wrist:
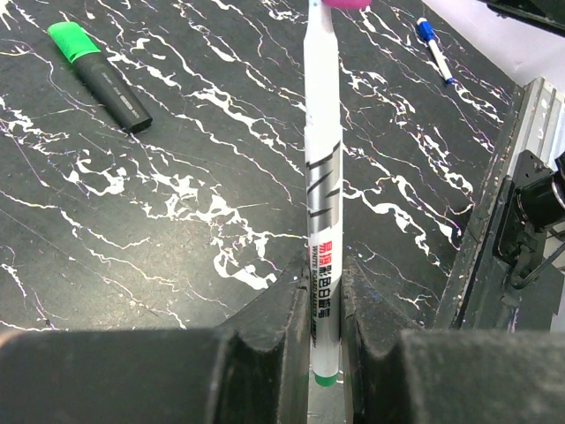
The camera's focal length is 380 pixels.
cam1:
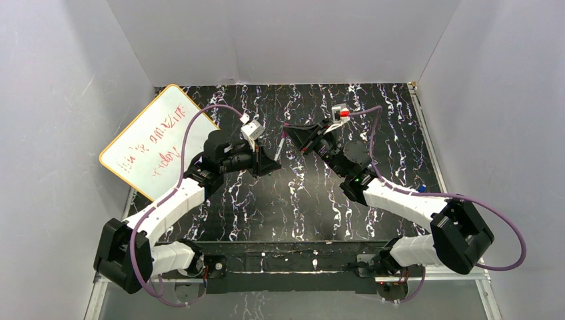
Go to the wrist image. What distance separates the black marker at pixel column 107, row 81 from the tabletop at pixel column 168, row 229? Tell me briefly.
~13.7 centimeters
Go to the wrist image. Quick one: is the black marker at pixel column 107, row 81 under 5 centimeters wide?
Yes
